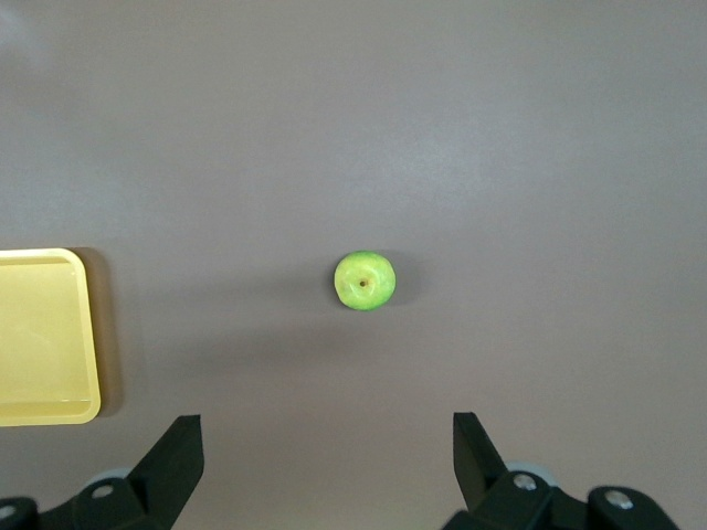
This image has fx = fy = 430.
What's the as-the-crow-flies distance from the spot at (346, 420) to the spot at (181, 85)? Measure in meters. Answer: 0.542
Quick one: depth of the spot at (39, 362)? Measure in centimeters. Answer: 64.9
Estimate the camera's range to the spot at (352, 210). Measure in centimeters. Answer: 61.0
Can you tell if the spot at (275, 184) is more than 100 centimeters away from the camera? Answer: no
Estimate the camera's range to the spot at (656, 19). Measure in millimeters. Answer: 564
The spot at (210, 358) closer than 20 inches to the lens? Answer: no
